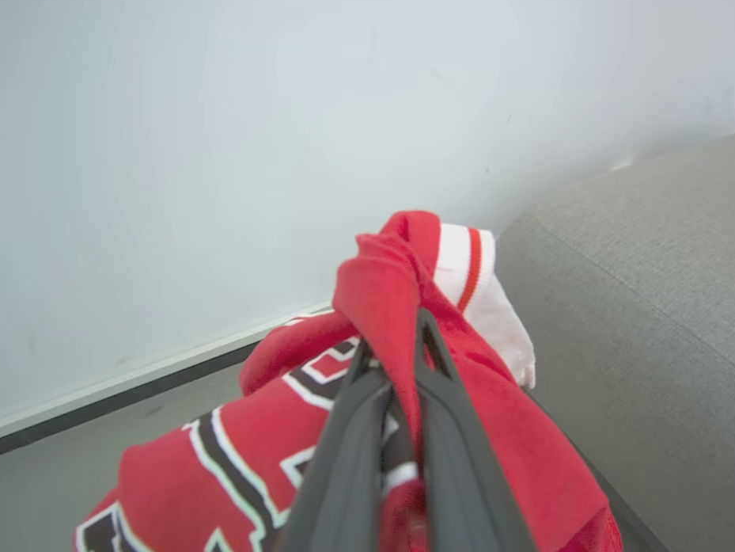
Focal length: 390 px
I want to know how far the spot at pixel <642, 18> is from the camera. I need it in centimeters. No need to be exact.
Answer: 67
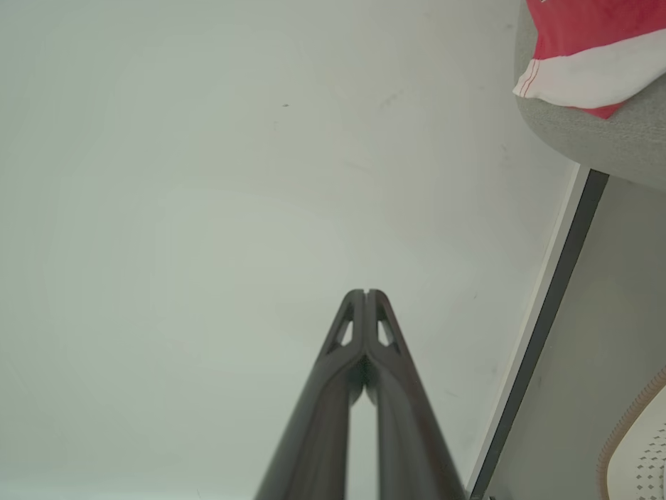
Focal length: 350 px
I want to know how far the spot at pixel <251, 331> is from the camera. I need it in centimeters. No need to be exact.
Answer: 74
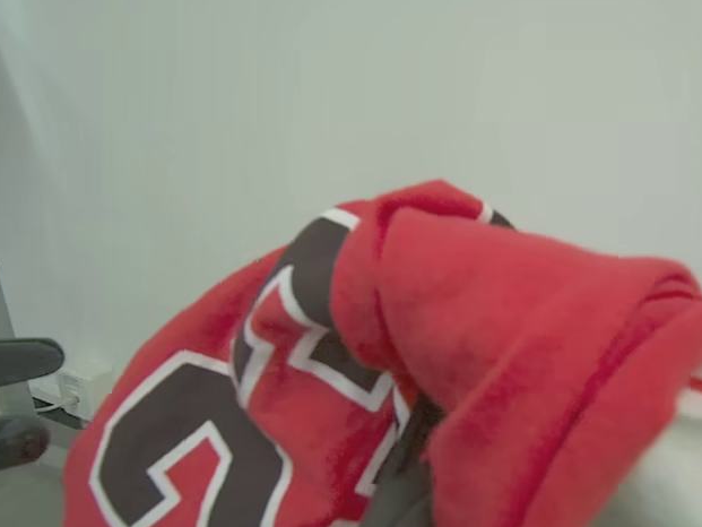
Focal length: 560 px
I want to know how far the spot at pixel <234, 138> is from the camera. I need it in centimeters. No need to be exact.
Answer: 76
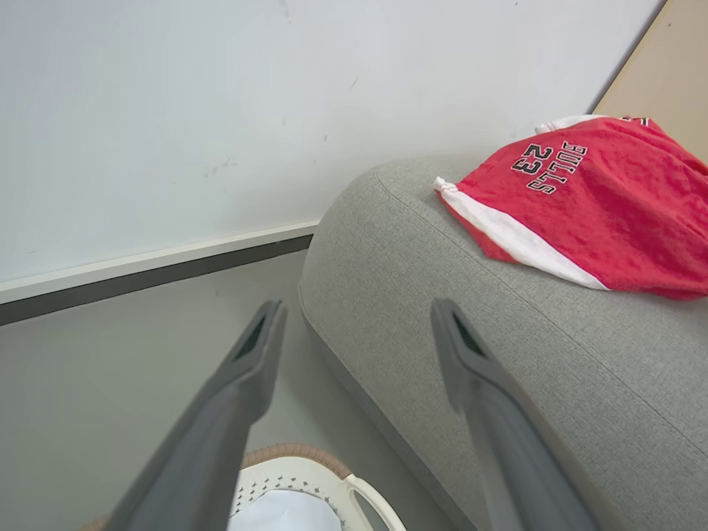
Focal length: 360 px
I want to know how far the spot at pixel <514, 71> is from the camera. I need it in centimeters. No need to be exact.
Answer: 89
